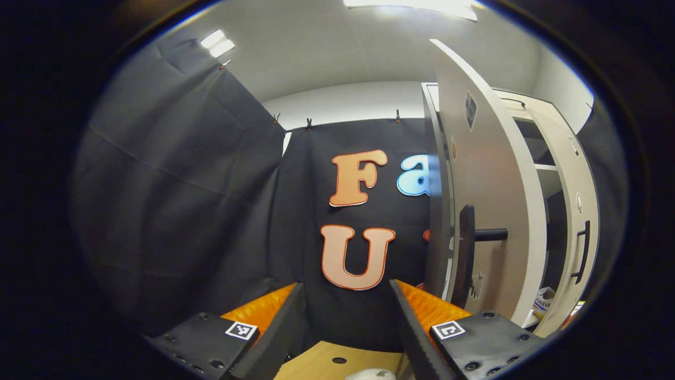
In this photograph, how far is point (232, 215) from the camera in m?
0.658

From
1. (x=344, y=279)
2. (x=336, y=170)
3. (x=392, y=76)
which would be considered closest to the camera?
(x=344, y=279)

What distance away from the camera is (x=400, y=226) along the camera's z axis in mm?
718

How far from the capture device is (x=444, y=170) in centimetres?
33.1

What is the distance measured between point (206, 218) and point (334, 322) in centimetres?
75.6

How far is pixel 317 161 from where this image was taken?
3.322 feet

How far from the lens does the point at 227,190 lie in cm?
65.0

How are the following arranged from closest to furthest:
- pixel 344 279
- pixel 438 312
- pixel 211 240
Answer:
pixel 438 312
pixel 211 240
pixel 344 279

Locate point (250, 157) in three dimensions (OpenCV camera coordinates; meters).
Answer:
(-0.423, -0.181, 0.813)

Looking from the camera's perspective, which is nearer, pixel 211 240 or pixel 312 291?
pixel 211 240

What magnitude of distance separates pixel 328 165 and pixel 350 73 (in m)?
1.616

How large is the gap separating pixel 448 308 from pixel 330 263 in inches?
29.22

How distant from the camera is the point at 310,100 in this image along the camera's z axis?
1832 mm

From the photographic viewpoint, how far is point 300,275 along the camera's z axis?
80.0 centimetres

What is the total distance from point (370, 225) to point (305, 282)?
45.0 centimetres

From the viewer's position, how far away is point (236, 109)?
2.262ft

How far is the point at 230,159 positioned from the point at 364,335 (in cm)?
106.8

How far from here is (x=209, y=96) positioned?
0.509 meters

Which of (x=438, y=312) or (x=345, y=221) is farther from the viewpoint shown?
(x=345, y=221)

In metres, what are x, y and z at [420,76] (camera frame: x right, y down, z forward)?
(0.936, -1.529, 1.600)

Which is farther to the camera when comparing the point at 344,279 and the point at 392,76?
the point at 392,76

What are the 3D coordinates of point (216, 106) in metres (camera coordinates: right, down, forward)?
(-0.501, -0.394, 0.563)

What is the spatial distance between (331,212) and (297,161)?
40.3cm
